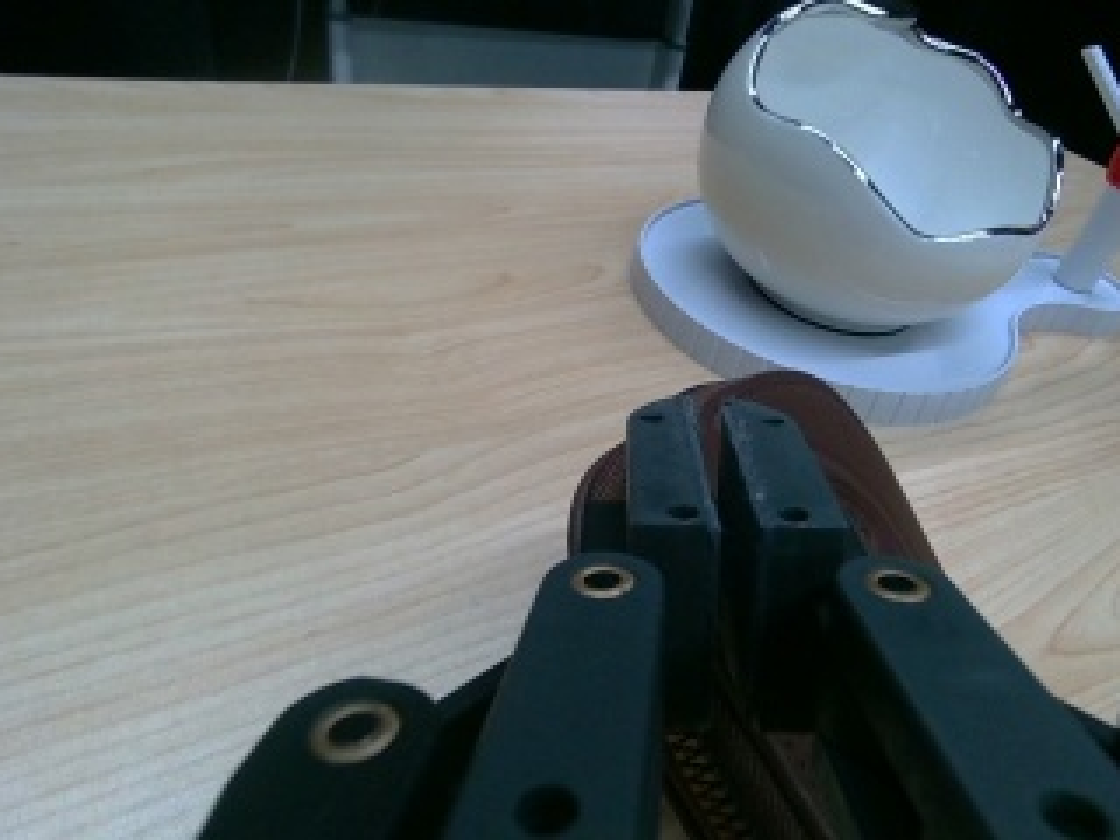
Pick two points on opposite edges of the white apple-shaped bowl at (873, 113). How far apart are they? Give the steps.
Physical size ≈ 12.4 cm
Edge pixels: (714, 89), (1023, 261)
Apparent size = sqrt((1023 - 714)^2 + (261 - 89)^2) = 354 px
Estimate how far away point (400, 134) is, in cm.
41.0
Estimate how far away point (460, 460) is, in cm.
22.8
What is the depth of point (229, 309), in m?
0.264
